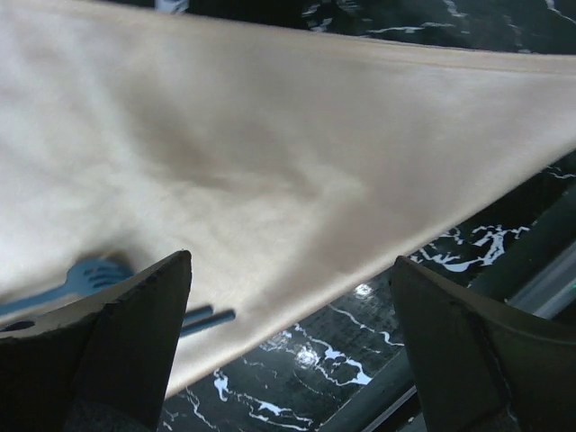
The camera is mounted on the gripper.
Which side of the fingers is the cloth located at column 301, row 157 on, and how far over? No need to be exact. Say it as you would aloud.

right seven millimetres

